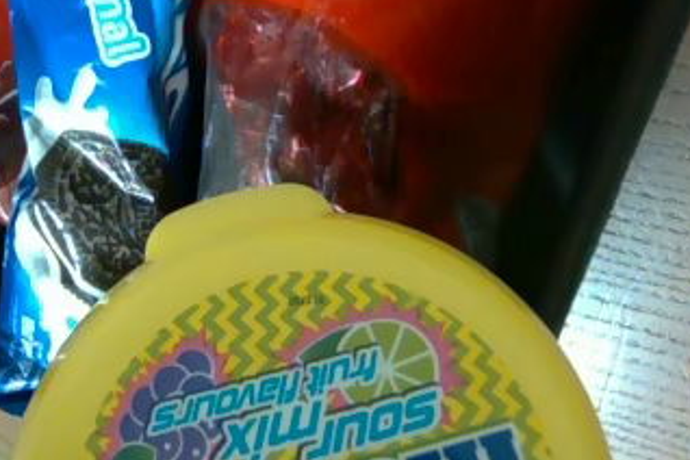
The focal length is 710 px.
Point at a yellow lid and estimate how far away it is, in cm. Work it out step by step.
Location: (311, 450)
Edge pixels: (33, 401), (586, 401)
Apparent span = 586 − 33 = 553 px
Actual span ≈ 5.5 cm
Distance = focal length × actual span / apparent span = 710 × 5.5 / 553 = 7.1 cm
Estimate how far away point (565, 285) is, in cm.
9.3
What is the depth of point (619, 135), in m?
0.081
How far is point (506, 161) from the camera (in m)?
0.148
